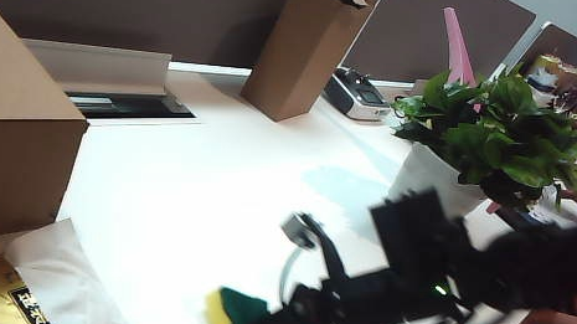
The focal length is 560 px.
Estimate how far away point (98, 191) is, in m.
0.655
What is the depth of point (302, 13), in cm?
99.6
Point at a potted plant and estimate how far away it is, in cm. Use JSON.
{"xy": [506, 145], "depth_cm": 83.3}
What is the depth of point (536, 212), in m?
1.419
